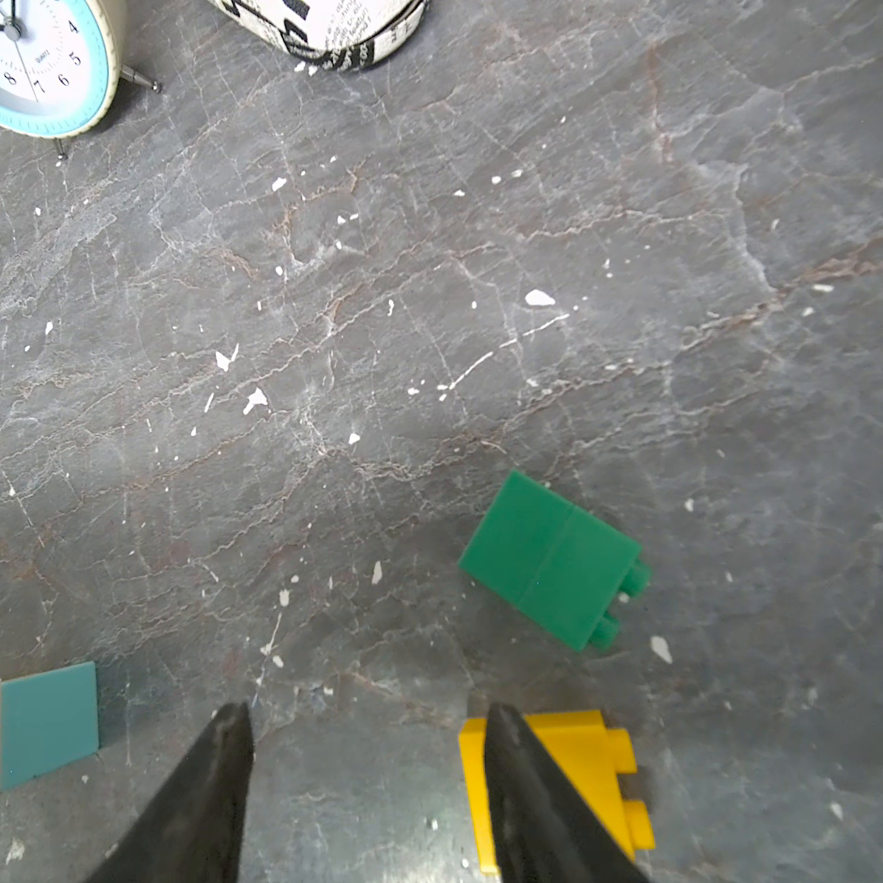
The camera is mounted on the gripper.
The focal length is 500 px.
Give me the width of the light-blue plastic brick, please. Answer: 3.5cm.
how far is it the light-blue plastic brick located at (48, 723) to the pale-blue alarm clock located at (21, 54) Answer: 26.4cm.
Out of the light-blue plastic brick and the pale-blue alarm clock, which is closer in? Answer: The light-blue plastic brick.
